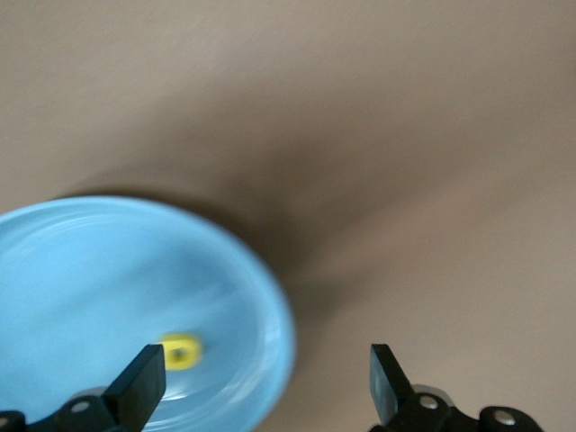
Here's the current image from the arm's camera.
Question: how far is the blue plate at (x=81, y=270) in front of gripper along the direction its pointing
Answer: About 1.4 inches.

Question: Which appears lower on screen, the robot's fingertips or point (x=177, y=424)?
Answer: Point (x=177, y=424).

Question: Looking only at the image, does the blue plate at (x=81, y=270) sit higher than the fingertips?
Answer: Yes.

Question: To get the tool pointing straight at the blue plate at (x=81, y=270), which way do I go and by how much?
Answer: 4.3 inches left and 1.2 inches up.

